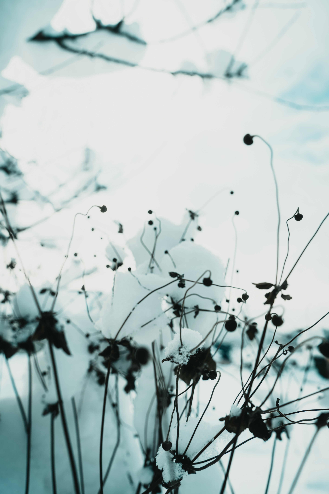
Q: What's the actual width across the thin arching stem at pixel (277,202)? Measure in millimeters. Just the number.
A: 2
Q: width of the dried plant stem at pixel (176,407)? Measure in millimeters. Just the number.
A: 2
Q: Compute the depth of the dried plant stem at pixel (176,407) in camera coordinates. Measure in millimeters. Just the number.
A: 232
